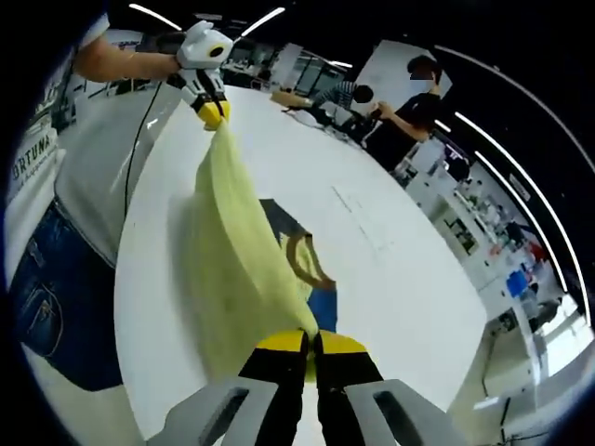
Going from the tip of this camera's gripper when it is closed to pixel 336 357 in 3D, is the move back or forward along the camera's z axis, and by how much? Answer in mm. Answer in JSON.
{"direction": "back", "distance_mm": 50}

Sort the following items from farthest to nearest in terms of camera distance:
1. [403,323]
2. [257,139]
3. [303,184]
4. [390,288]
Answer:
[257,139], [303,184], [390,288], [403,323]

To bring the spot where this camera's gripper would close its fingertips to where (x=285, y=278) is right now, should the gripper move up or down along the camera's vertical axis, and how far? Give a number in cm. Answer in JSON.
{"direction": "up", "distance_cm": 2.8}

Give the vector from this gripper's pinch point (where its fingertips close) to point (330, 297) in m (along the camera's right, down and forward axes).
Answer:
(0.029, 0.046, 0.208)

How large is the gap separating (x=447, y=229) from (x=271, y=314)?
4802 millimetres

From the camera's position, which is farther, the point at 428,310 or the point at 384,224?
the point at 384,224

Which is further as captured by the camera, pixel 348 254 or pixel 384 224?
pixel 384 224

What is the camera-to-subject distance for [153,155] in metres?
0.373

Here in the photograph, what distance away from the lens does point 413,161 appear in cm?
212.8

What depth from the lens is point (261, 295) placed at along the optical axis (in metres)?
0.136

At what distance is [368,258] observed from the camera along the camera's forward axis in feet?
1.524

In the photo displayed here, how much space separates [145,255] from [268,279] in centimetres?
24.8

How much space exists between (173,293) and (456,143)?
6114 mm

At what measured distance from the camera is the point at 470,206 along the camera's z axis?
364.7 centimetres

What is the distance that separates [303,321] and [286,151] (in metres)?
0.665

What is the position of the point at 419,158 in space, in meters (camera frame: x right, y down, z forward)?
(1.417, -1.035, 2.047)

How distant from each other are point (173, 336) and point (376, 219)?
1.994 ft

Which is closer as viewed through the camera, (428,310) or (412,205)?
(428,310)

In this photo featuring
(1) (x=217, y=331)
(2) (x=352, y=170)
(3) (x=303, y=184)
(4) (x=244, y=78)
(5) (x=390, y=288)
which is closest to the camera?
(1) (x=217, y=331)

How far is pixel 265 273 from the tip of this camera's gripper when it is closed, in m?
0.053

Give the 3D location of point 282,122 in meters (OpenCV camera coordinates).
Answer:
(-0.135, -0.633, 0.915)

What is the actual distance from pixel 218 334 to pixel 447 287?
0.706 metres

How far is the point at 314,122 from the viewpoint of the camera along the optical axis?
3.394 ft

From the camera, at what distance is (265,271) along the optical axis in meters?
0.139

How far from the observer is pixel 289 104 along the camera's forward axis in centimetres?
124.8

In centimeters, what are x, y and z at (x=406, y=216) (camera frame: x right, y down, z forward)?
(42.4, -10.3, 76.4)

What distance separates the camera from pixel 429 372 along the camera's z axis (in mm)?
306
